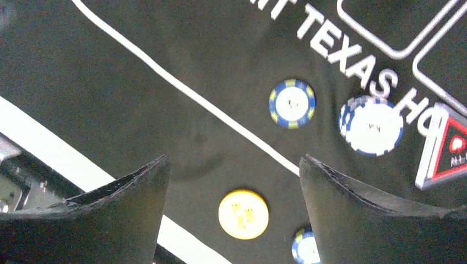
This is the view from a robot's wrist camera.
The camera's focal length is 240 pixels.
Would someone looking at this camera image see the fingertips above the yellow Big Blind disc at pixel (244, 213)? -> yes
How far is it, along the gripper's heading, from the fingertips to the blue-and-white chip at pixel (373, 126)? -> about 3.5 centimeters
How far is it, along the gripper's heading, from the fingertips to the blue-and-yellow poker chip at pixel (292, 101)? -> about 7.1 centimeters
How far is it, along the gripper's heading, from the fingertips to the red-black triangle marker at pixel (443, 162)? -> about 2.4 centimeters
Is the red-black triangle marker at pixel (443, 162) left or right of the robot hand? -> right
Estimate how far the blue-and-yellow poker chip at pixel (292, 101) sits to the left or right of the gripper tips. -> 5.1 centimeters to the right
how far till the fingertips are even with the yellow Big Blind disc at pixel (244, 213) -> about 0.7 centimeters
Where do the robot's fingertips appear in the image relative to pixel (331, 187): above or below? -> above
